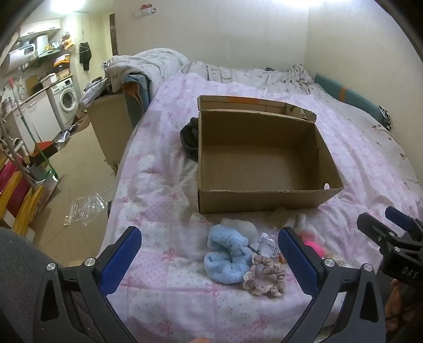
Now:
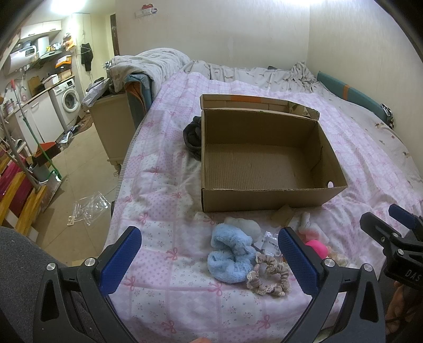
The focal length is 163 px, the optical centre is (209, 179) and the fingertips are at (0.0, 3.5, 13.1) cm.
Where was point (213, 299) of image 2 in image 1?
[209, 299]
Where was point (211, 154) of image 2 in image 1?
[208, 155]
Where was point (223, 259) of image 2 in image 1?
[219, 260]
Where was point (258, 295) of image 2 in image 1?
[254, 295]
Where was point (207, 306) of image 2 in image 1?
[204, 307]
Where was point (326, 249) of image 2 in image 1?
[322, 250]
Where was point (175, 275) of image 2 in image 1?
[172, 276]
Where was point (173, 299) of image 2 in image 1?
[170, 300]
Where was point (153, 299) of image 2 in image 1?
[150, 299]
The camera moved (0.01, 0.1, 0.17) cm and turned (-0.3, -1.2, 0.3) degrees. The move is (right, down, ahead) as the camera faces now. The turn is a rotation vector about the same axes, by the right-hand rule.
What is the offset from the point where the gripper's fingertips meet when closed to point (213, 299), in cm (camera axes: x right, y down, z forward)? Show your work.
Same point in image 1: (209, 299)
Lens distortion: too large to triangulate
Estimated depth ≈ 17.7 cm
Right of the camera ≈ 0.5 cm
Down from the camera ≈ 16.1 cm
From the fingertips = (right, down, depth) - fingertips = (0.5, 16.1, 17.7) - (0.0, 3.5, 13.1) = (0.5, 12.6, 4.6) cm
Between the fingers? no
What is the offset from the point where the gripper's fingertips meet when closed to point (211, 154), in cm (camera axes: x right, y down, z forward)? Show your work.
Same point in image 1: (208, 155)
Lens distortion: small
Without the rotation = (208, 155) rotated by (0.3, 1.2, -0.3) degrees = (211, 154)
Parallax in x = 211 - 211 = 0 px, too small to triangulate
Estimated depth ≈ 37.8 cm
Right of the camera = (x - centre x) × depth / focal length = (211 - 209) × 37.8 / 163 = 0.5 cm
Down from the camera = (y - centre y) × depth / focal length = (154 - 179) × 37.8 / 163 = -5.8 cm
From the fingertips = (right, down, depth) - fingertips = (0.5, -5.8, 37.8) - (0.0, 3.5, 13.1) = (0.5, -9.3, 24.7) cm
Between the fingers? no
